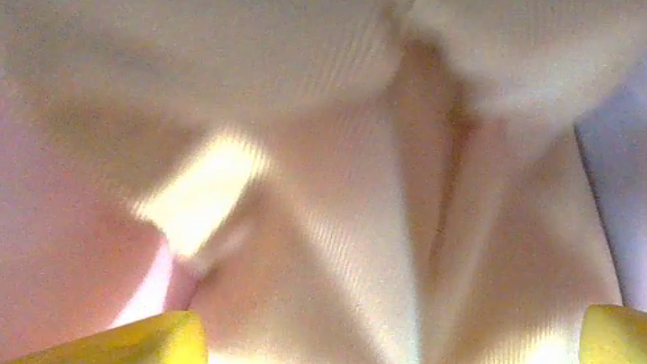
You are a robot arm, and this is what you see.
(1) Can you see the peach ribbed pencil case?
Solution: Yes.
